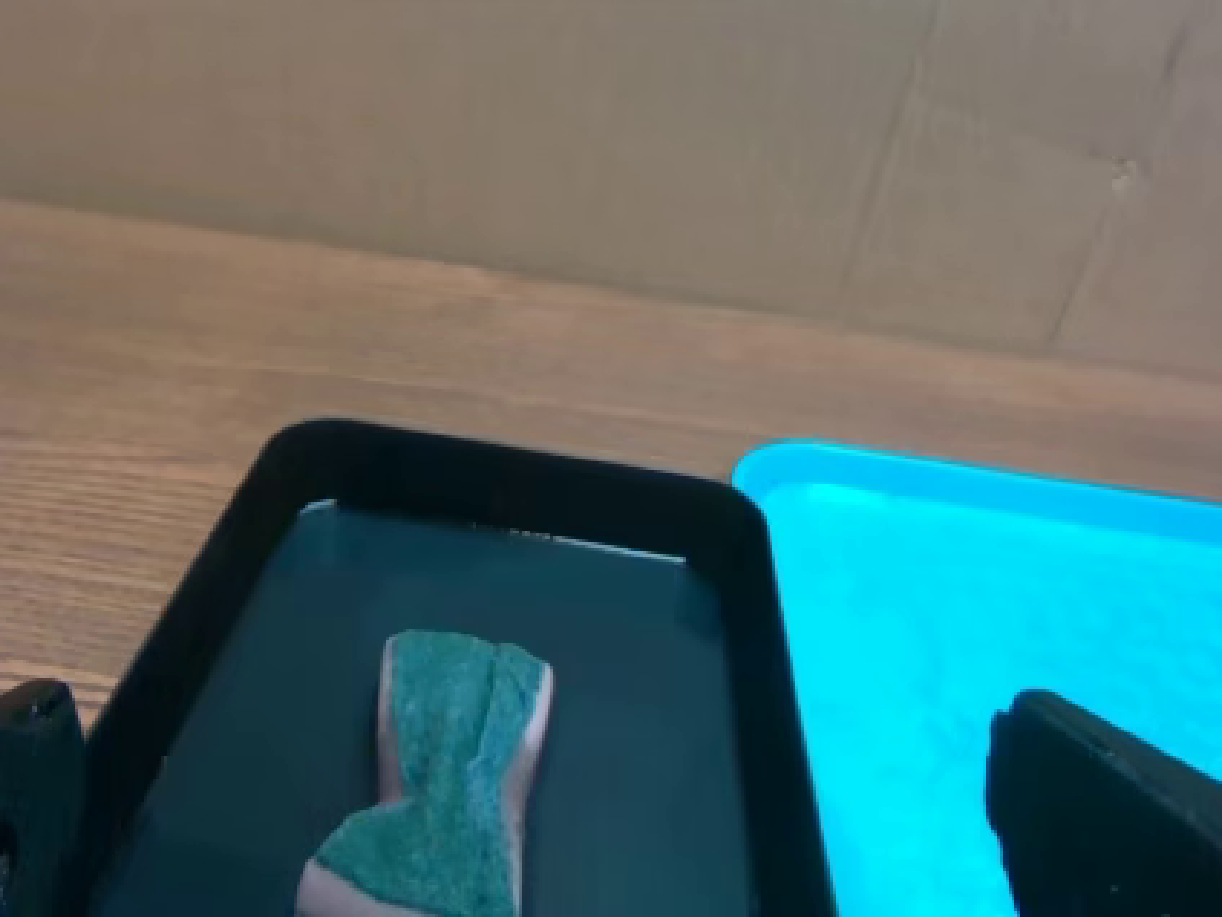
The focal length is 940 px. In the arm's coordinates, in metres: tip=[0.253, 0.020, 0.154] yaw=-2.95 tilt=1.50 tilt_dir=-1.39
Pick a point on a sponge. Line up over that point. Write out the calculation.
Sponge: pixel (425, 857)
Going straight down, the gripper lands: below the image
Offset right in the image ≈ -0.008 m
Offset up in the image ≈ 0.077 m
Image right, in the arm's axes = (cos(yaw), sin(yaw)) = (cos(-2.95), sin(-2.95)) = (-0.982, -0.190)
Image up, in the arm's axes = (-sin(yaw), cos(yaw)) = (0.190, -0.982)
Move = offset right · image right + offset up · image up = -0.008 · (-0.982, -0.190) + 0.077 · (0.190, -0.982) = (0.022, -0.074) m
Target = tip + move = (0.253, 0.020) + (0.022, -0.074) = (0.275, -0.054) m
Length of the move = √(0.022² + (-0.074)²) = 0.077 m
Lined up already (within 0.02 m)? 0.077 ≥ 0.02, so no
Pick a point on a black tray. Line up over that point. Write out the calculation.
Black tray: pixel (393, 529)
Going straight down, the gripper lands: below the image
Offset right in the image ≈ -0.036 m
Offset up in the image ≈ 0.229 m
Image right, in the arm's axes = (cos(yaw), sin(yaw)) = (cos(-2.95), sin(-2.95)) = (-0.982, -0.190)
Image up, in the arm's axes = (-sin(yaw), cos(yaw)) = (0.190, -0.982)
Move = offset right · image right + offset up · image up = -0.036 · (-0.982, -0.190) + 0.229 · (0.190, -0.982) = (0.079, -0.218) m
Target = tip + move = (0.253, 0.020) + (0.079, -0.218) = (0.332, -0.198) m
Length of the move = √(0.079² + (-0.218)²) = 0.232 m
Lined up already (within 0.02 m)? 0.232 ≥ 0.02, so no
